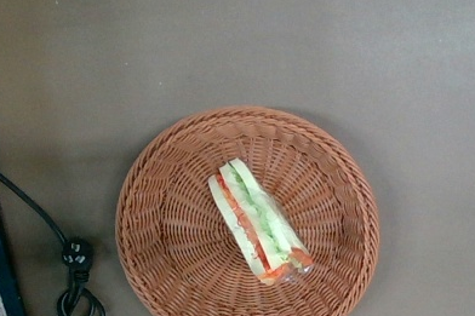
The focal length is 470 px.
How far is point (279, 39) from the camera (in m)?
0.516
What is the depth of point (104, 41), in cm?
51.9
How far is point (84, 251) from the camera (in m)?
0.565
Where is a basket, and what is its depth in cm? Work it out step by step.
Location: (175, 265)
Opposite edges: (116, 230), (378, 230)
Span in the image = 378 - 116 = 262 px
Physical span ≈ 29.1 cm
Distance = focal length · physical span / span in the image = 470 · 29.1 / 262 = 52.2 cm
